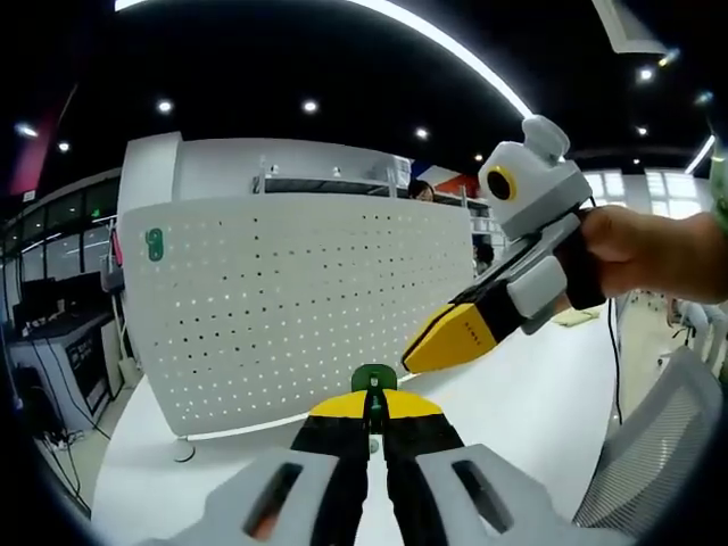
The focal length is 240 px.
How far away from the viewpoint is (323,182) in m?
2.36

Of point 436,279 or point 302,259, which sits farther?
point 436,279

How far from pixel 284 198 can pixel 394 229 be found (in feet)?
0.67

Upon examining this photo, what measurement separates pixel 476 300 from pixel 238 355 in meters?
0.33

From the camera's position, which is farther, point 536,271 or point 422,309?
point 422,309

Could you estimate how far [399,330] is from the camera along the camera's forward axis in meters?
0.46

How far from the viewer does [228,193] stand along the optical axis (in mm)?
2243

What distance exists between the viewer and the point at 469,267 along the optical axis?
571 millimetres

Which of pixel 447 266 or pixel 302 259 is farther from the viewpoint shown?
pixel 447 266

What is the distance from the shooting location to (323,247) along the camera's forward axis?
0.36m

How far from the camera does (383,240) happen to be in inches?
16.74

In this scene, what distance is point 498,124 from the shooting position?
9.244 ft

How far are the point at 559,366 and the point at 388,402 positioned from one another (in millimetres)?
539

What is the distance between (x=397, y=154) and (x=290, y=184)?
2.05 metres

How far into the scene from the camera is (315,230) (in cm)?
35.7

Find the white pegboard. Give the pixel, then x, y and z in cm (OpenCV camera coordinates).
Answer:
(296, 307), at (-11.1, 4.4, 34.8)

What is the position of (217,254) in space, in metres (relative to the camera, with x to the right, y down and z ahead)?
(-0.208, -0.033, 0.280)

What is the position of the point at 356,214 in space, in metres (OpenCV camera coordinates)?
(-0.023, -0.107, 0.392)
